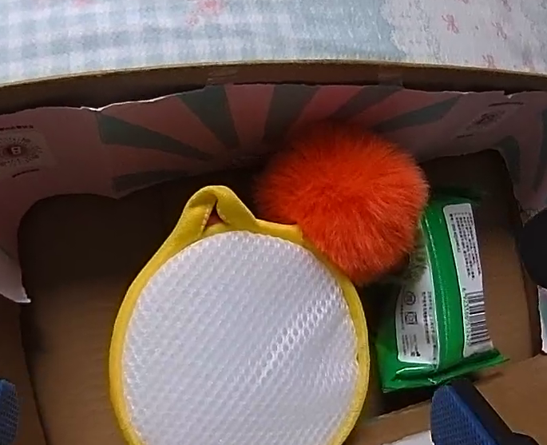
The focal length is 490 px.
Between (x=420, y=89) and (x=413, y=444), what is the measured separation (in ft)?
0.507

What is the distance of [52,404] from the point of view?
20.9 centimetres

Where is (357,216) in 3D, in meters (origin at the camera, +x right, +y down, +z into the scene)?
(0.033, -0.002, 0.193)

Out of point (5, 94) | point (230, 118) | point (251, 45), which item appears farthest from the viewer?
point (251, 45)

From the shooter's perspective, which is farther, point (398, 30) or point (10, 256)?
point (398, 30)

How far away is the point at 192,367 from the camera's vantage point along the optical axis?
0.168 m

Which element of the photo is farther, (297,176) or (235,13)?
(235,13)

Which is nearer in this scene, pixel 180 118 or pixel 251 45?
pixel 180 118

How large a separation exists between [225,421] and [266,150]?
0.411 ft

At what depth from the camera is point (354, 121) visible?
0.698ft

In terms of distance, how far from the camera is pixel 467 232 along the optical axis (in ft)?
0.795

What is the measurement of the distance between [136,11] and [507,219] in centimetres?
26.4

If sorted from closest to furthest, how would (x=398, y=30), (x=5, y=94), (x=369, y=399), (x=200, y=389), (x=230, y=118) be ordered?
(x=5, y=94) < (x=200, y=389) < (x=230, y=118) < (x=369, y=399) < (x=398, y=30)

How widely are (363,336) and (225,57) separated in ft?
0.573

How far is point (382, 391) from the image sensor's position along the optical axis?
244 millimetres

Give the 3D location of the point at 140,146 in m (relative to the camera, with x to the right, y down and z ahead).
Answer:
(-0.055, -0.032, 0.199)

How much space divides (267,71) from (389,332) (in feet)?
0.477

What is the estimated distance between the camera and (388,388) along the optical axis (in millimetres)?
230

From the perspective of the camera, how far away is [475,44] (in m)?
0.327

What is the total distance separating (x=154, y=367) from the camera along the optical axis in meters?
0.164

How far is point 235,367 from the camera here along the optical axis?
0.569ft

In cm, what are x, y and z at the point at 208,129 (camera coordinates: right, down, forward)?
(-2.6, -3.9, 20.0)

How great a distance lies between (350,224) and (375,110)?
0.053 m
